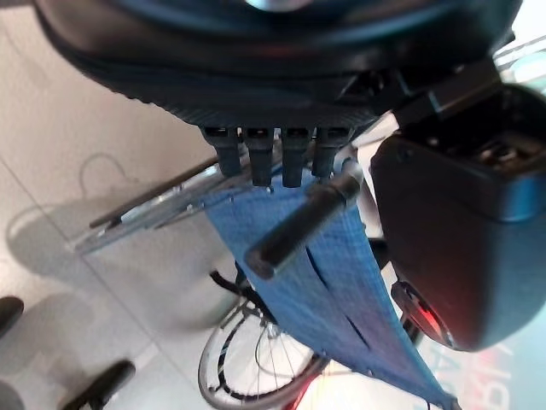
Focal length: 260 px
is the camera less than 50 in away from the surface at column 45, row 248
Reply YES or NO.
YES
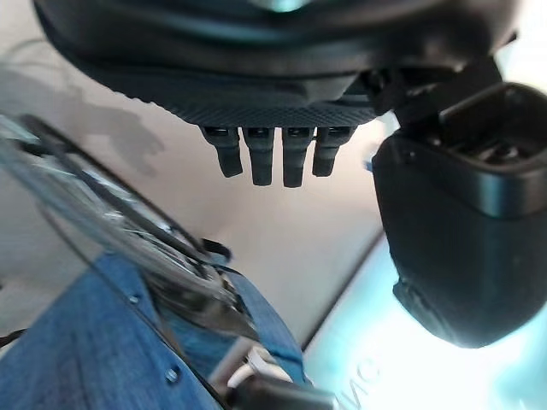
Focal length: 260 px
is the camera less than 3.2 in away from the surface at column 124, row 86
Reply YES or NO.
YES
